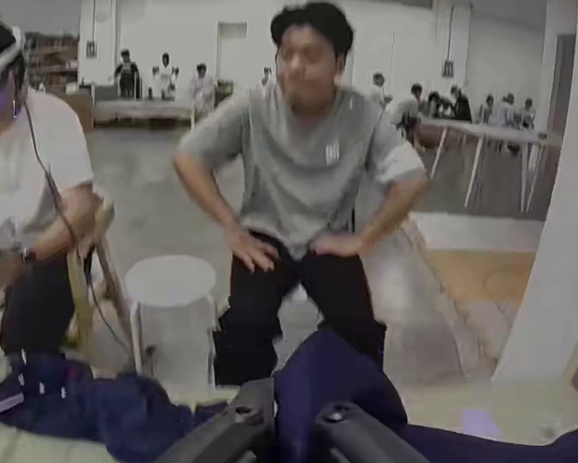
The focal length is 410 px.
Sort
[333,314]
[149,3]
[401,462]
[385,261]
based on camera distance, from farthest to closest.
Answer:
[149,3], [385,261], [333,314], [401,462]

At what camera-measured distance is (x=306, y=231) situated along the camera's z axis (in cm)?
117.7

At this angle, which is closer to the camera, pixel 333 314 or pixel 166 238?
pixel 333 314

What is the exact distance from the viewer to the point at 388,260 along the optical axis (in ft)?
8.640

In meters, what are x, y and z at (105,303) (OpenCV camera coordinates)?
(-0.607, 0.243, 1.259)

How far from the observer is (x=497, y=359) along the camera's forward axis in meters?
1.623

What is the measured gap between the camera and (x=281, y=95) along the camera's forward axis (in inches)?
42.74

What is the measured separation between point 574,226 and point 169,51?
7384 millimetres

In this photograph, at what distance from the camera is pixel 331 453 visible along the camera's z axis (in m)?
0.078

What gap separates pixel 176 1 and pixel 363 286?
290.82 inches

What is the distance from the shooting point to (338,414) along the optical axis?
87mm

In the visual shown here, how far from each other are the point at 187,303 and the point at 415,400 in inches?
26.72

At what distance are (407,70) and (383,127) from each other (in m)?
6.403

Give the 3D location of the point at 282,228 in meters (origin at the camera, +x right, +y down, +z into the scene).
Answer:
(-0.019, -0.009, 1.186)

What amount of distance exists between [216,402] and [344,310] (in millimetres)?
433

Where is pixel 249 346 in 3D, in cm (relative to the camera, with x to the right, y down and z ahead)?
(-9.9, 29.1, 100.2)

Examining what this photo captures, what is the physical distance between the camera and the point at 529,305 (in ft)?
4.010

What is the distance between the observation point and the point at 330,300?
110.2 cm

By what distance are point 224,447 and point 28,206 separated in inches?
43.02

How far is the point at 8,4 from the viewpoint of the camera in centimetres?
618.0

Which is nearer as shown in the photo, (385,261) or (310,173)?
(310,173)

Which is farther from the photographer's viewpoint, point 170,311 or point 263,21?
point 263,21

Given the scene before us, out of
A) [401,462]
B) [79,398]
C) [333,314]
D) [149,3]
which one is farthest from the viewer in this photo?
[149,3]
